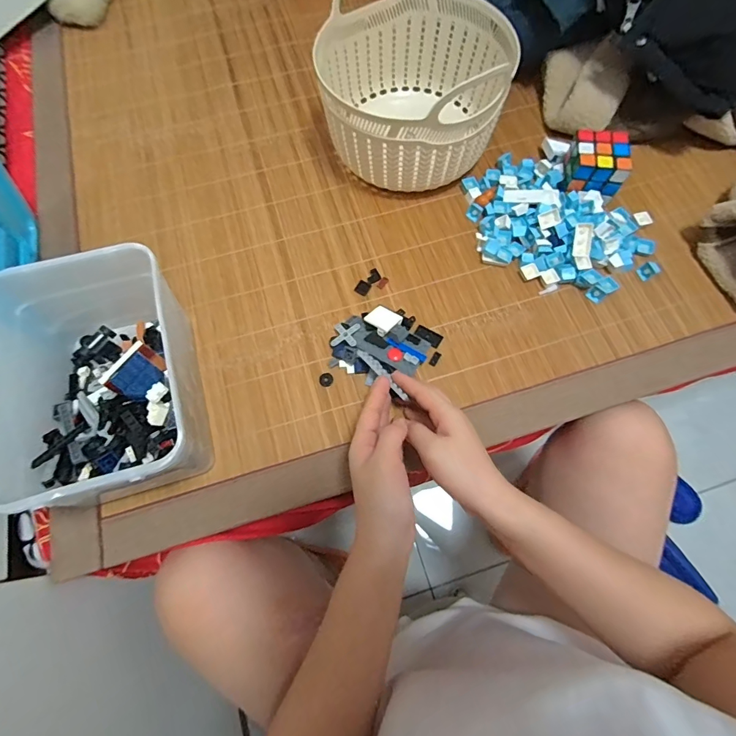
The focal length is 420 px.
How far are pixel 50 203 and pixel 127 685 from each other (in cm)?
60.1

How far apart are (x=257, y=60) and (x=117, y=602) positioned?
78.7cm

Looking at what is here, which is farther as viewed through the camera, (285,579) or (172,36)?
(172,36)

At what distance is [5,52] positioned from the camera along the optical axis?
2.143 ft

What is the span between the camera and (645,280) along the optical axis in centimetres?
49.9

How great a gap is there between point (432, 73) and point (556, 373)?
46.0 centimetres

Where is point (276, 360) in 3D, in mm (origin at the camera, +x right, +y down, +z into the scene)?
(-104, -9, 474)

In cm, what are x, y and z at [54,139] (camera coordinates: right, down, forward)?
(-44.3, -32.2, 58.8)

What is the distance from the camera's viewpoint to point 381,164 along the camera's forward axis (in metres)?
0.50

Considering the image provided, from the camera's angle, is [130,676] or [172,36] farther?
[172,36]

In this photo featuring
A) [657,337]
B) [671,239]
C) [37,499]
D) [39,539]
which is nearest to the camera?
[37,499]

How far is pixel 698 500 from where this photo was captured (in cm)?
85.6

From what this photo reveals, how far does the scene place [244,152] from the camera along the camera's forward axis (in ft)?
1.91

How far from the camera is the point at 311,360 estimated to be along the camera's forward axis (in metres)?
0.47

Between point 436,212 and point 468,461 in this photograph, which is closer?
point 468,461

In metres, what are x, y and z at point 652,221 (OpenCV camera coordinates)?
(0.348, -0.179, 0.510)

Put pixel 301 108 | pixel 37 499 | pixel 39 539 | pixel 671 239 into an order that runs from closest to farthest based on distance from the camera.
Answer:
pixel 37 499, pixel 39 539, pixel 671 239, pixel 301 108

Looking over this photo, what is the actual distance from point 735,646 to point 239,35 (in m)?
0.95

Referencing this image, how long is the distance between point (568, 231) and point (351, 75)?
0.36 metres

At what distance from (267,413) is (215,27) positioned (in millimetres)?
652

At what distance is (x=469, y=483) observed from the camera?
0.34m

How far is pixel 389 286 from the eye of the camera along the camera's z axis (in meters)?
0.51

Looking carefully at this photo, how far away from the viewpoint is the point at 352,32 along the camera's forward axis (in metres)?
0.53
